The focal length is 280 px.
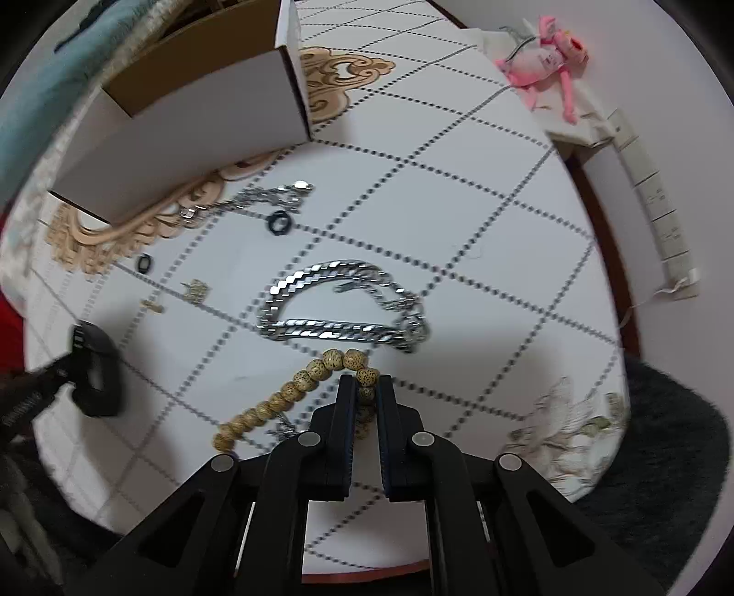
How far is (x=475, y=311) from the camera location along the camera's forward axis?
0.132 metres

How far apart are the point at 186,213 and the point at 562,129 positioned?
0.697m

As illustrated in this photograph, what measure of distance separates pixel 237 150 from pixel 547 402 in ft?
0.748

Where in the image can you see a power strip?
(661, 206)

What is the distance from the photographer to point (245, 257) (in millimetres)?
139

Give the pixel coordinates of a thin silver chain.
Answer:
[271,197]

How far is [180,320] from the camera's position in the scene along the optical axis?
0.137m

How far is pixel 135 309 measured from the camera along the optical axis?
0.139m

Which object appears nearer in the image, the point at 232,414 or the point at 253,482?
the point at 253,482

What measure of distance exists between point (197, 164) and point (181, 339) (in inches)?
4.23

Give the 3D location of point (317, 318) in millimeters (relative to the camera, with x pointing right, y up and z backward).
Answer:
(-22, -3, -134)

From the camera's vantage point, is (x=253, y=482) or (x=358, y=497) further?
(x=358, y=497)

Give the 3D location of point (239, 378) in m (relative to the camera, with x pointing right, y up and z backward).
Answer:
(-0.064, -0.034, -0.132)

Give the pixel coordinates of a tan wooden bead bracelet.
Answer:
[294, 390]

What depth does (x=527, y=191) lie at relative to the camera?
13.8 centimetres

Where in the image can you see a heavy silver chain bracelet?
[344, 307]

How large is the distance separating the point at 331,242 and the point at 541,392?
0.136 metres

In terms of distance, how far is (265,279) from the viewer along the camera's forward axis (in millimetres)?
137

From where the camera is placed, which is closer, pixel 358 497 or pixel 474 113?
pixel 358 497

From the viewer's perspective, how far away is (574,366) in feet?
0.411

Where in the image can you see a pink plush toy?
[546, 55]

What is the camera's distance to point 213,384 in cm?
13.2
